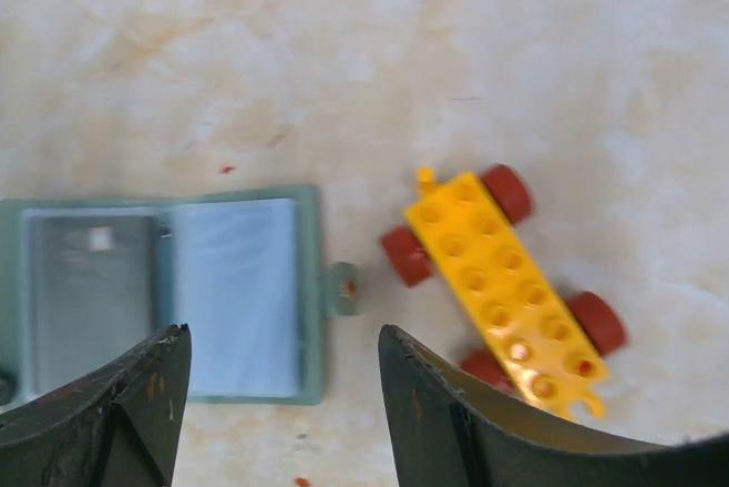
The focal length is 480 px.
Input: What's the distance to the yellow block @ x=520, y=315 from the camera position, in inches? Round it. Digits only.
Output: 7
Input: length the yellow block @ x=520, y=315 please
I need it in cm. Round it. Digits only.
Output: 11
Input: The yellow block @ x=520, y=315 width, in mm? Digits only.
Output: 32
